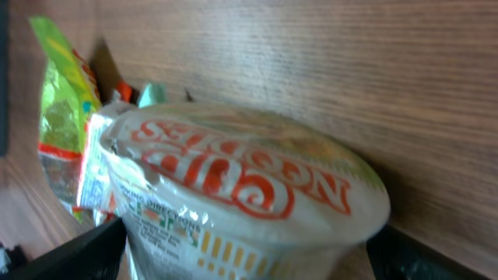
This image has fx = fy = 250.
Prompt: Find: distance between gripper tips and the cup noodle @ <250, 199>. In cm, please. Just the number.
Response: 2.8

